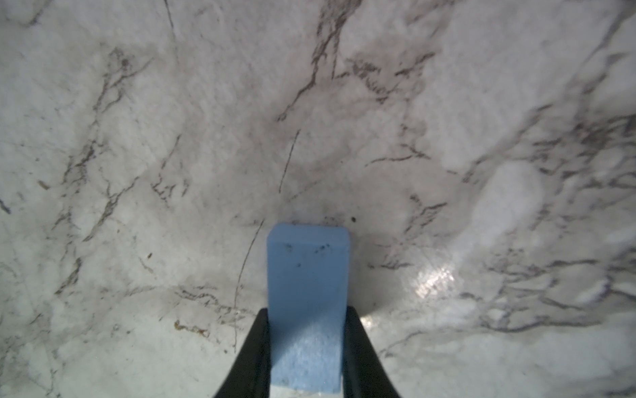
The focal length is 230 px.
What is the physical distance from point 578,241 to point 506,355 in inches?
1.92

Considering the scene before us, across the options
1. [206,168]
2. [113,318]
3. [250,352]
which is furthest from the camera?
[113,318]

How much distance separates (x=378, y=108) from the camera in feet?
0.257

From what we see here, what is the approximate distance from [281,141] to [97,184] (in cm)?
8.8

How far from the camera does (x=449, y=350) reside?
9.8cm

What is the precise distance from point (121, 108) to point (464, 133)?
131 millimetres

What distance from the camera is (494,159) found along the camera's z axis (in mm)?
79

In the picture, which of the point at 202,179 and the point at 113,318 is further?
the point at 113,318

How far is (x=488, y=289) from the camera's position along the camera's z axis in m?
0.090

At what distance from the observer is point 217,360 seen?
11.4 cm

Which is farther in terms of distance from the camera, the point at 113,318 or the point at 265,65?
the point at 113,318

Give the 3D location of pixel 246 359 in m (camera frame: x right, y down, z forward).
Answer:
(-0.021, 0.044, 0.067)

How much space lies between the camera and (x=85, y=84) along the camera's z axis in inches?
3.44

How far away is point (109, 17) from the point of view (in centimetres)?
8.0

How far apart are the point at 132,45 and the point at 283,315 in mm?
111

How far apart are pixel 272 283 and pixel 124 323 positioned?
9.7 cm

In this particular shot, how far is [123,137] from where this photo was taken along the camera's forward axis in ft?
0.299

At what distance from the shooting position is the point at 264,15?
0.075 metres

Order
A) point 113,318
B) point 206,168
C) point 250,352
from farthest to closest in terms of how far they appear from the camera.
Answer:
point 113,318 > point 206,168 > point 250,352

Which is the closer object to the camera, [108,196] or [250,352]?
[250,352]

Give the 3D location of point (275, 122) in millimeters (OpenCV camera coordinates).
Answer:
(-16, -27, 83)

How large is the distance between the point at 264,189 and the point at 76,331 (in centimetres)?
13.7

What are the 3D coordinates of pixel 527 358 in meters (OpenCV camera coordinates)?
(0.082, 0.059, 0.095)
